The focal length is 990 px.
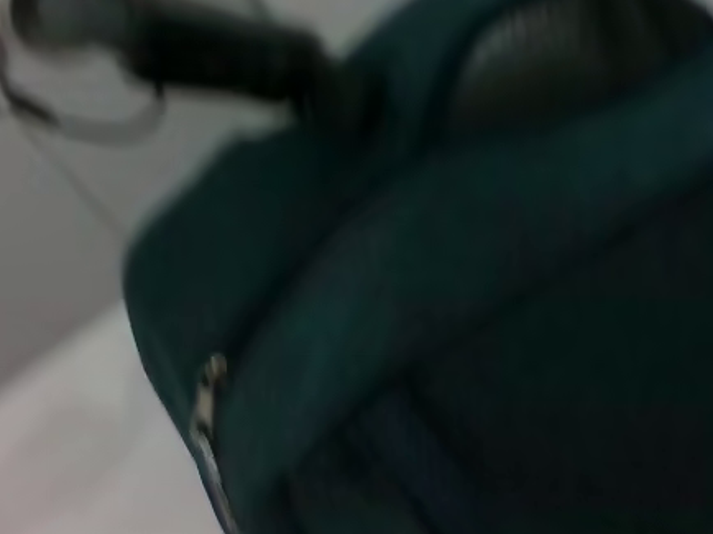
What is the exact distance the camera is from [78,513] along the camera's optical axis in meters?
0.604

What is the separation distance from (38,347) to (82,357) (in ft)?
2.456

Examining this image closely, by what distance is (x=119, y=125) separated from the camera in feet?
4.447

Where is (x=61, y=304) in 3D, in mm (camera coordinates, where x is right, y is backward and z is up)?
(-416, -1434, -54)

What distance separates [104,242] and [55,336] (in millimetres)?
158

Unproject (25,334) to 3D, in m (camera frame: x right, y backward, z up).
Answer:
(-0.466, -1.435, -0.095)

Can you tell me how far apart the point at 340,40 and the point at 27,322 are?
634 millimetres

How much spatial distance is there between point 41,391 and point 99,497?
0.516ft

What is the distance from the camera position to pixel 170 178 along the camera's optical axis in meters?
1.400

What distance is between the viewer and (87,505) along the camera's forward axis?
60.4cm

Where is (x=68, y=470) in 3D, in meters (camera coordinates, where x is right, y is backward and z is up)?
(-0.182, -0.642, -0.129)

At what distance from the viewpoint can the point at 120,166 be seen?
1.377 m

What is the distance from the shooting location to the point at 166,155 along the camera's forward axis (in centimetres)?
138.6

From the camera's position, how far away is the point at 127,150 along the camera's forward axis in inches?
53.99

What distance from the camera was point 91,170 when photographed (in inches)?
53.94

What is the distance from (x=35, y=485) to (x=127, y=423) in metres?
0.072

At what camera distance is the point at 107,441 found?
0.643 metres

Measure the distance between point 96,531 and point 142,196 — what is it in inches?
34.25
